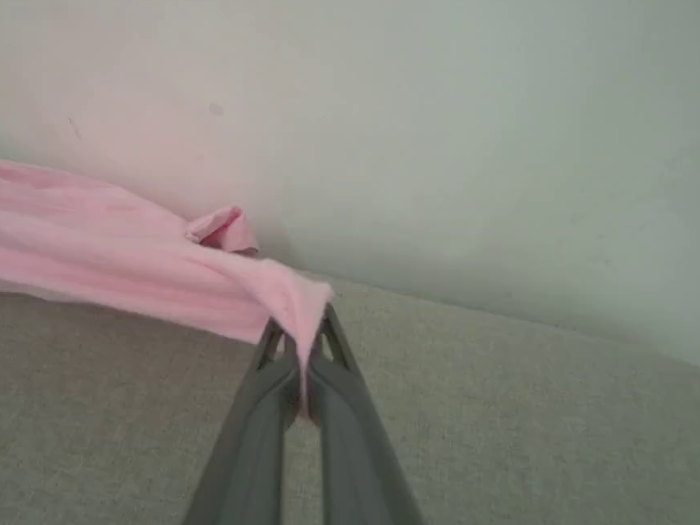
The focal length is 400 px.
From the camera, how far is the point at column 218, row 167, in millimetres? Answer: Estimated at 291mm.
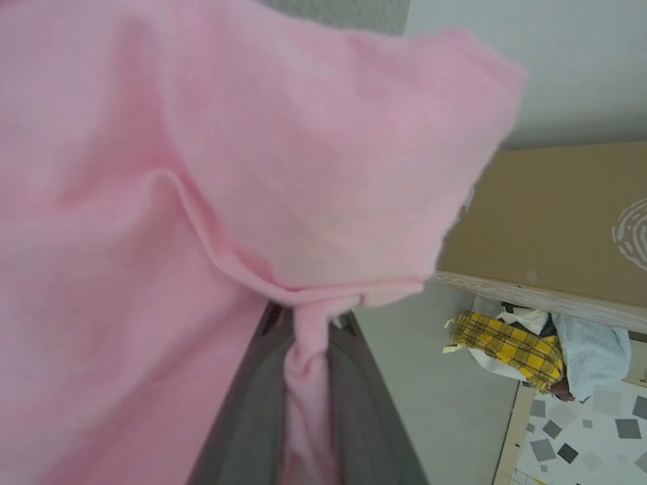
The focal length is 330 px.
From the camera, how far is the point at column 538, row 213, in millimetres? Answer: Estimated at 549mm.
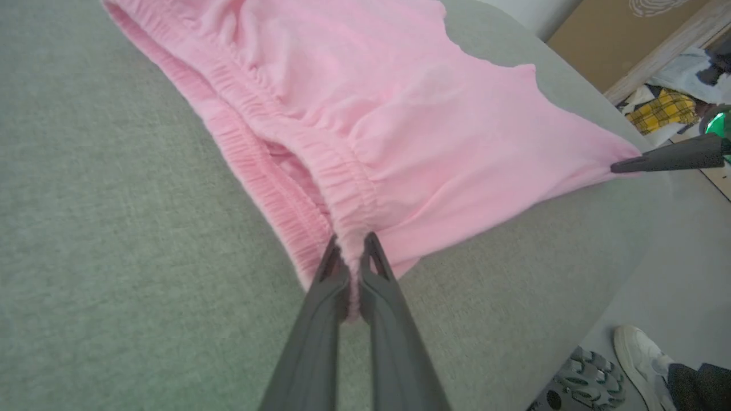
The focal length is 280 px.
From the camera, how far is the waistband at column 337, row 172, in millimetres? Answer: Estimated at 129mm.
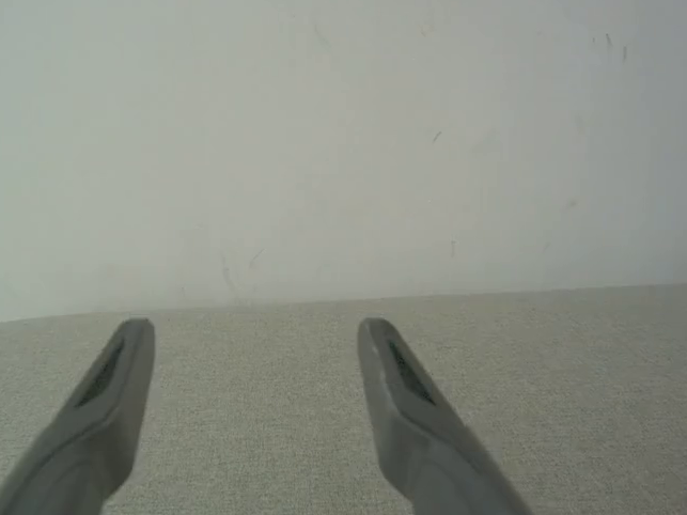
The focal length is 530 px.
From the camera, how far is the point at column 116, row 415, in millimetres? Answer: Estimated at 76mm.
